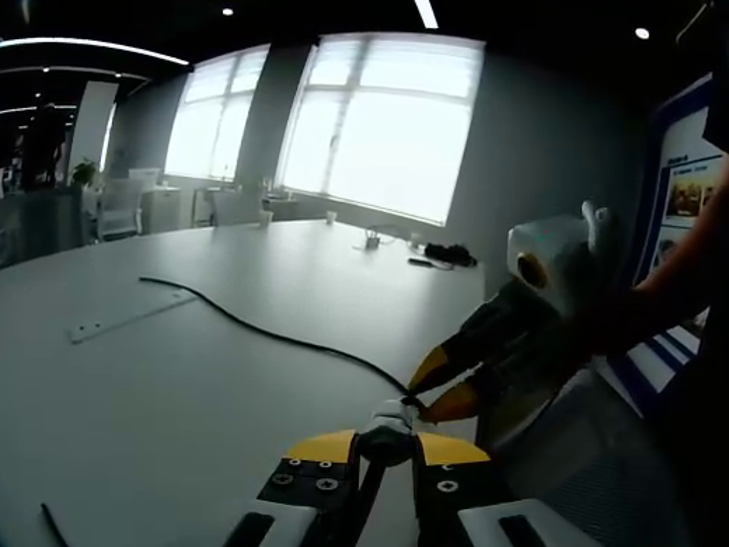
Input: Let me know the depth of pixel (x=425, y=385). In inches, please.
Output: 8.7 inches
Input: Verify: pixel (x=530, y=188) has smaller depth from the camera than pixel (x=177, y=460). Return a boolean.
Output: false
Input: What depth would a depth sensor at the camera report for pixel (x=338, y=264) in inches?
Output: 40.7 inches
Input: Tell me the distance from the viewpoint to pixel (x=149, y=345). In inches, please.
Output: 14.3 inches
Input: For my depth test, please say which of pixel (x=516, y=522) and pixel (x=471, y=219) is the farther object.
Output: pixel (x=471, y=219)
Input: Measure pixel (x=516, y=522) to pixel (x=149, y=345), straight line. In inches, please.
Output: 19.4 inches
